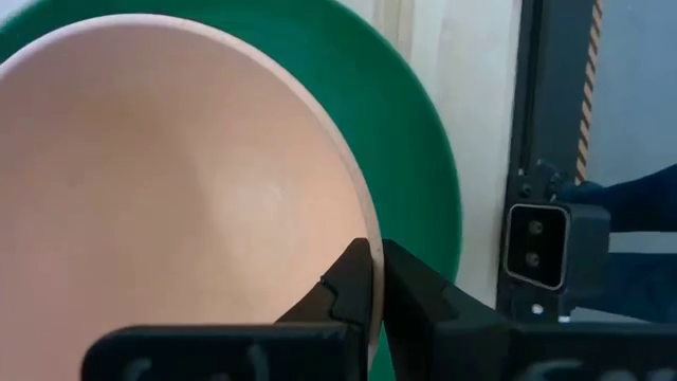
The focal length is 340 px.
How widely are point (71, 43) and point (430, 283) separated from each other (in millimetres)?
129

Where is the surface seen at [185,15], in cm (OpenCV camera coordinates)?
(-8.6, -9.9, 18.7)

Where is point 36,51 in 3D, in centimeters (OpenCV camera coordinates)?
(-9.7, -4.5, 10.8)

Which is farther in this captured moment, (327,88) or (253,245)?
(327,88)

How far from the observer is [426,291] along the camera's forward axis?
7.0cm

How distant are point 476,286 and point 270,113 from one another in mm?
179

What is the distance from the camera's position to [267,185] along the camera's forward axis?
13.9 cm

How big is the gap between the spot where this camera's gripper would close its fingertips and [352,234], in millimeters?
11

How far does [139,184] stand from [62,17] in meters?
0.101

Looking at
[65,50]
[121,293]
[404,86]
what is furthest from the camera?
[404,86]

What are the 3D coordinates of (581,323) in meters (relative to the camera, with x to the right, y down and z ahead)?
(0.025, 0.014, 0.036)

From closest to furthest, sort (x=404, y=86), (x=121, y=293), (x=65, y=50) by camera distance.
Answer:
(x=65, y=50)
(x=121, y=293)
(x=404, y=86)

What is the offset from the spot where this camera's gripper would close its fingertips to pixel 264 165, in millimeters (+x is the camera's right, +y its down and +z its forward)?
(-40, -30, 26)

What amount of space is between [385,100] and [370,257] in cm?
13.0

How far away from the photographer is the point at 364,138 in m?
0.208

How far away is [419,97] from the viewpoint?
19.0 cm

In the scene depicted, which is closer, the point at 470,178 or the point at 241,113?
the point at 241,113

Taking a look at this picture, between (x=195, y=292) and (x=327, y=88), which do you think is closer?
(x=195, y=292)

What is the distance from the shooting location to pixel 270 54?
0.669 feet

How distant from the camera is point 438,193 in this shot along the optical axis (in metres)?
0.194

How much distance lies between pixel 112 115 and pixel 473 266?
21.3cm

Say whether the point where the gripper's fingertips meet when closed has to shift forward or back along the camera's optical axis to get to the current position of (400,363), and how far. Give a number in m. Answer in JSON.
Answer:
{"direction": "back", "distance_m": 0.033}

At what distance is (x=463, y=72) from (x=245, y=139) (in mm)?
165

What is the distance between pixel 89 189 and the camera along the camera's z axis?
0.141 meters

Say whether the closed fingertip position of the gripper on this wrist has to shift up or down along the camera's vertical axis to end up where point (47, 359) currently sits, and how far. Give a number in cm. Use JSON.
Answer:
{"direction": "down", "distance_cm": 4.6}

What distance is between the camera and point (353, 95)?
203 mm

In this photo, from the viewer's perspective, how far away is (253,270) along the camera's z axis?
145mm
